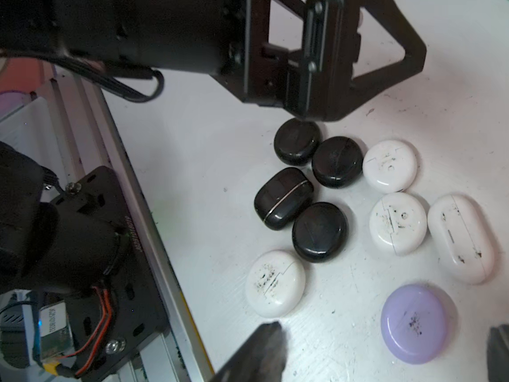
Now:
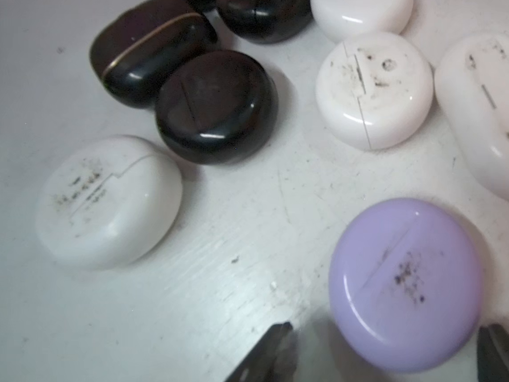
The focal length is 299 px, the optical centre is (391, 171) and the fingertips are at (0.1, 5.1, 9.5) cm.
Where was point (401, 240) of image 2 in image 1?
[412, 306]
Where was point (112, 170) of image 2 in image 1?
[279, 270]
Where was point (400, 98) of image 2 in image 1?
[410, 234]
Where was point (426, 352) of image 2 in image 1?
[422, 356]
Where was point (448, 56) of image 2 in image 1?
[433, 209]
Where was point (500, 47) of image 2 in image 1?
[457, 209]
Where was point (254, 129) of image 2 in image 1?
[339, 246]
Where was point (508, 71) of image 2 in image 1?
[460, 223]
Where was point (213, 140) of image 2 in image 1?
[321, 253]
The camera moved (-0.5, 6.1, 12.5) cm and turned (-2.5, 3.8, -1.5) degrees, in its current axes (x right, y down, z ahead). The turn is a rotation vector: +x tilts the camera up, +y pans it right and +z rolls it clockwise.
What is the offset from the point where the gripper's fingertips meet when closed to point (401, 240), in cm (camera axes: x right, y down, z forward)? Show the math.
Same point in image 1: (412, 306)
Lens distortion: small, but non-square pixels can throw off triangulation
Depth ≈ 9.2 cm
Right of the camera = (x - centre x) * depth / focal length = (401 - 391) * 9.2 / 299 = 0.3 cm
Down from the camera = (y - centre y) * depth / focal length = (240 - 171) * 9.2 / 299 = 2.1 cm
Offset = (right, down, depth) - fingertips = (0.3, 2.1, 9.2) - (0.1, 5.1, 9.5) = (0.2, -3.0, -0.3) cm
Would the fingertips close on that exact spot? no
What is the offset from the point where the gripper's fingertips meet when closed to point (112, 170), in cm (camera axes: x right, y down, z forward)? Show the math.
Same point in image 1: (279, 270)
Lens distortion: small
With the camera's turn undone = (279, 270) rotated by (2.5, -3.8, 1.5) degrees = (255, 255)
Parallax in x = 255 - 112 = 143 px
Pixels from centre = 255 - 391 = -136 px
Depth = (focal length * move right - pixels from centre * move ahead) / parallax = (299 * (-0.5) - (-136) * 12.5) / 143 = (-149.5 - (-1700)) / 143 = 1550.5 / 143 = 10.8 cm
Right of the camera = (x - centre x) * depth / focal length = (112 - 391) * 10.8 / 299 = -10.1 cm
Down from the camera = (y - centre y) * depth / focal length = (170 - 171) * 10.8 / 299 = 0.0 cm
Offset = (right, down, depth) - fingertips = (-10.1, 0.0, 10.8) - (0.1, 5.1, 9.5) = (-10.2, -5.1, 1.3) cm
Would the fingertips close on that exact spot? no
